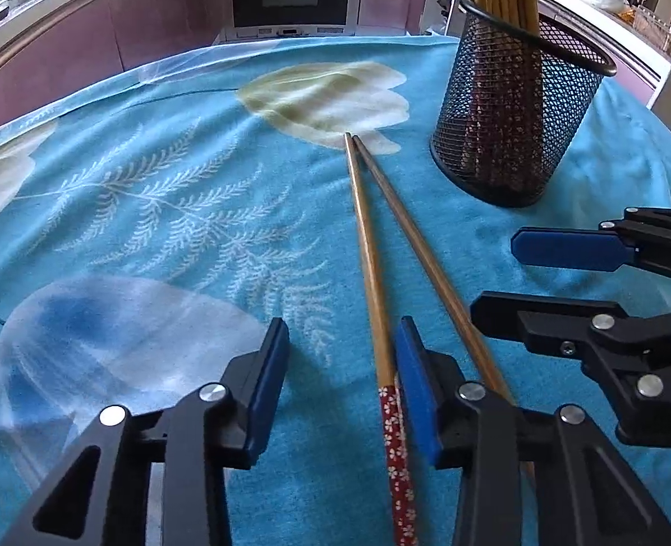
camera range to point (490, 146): 15.6 cm
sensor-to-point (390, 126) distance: 20.7 cm
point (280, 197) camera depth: 16.9 cm
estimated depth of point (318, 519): 9.6 cm
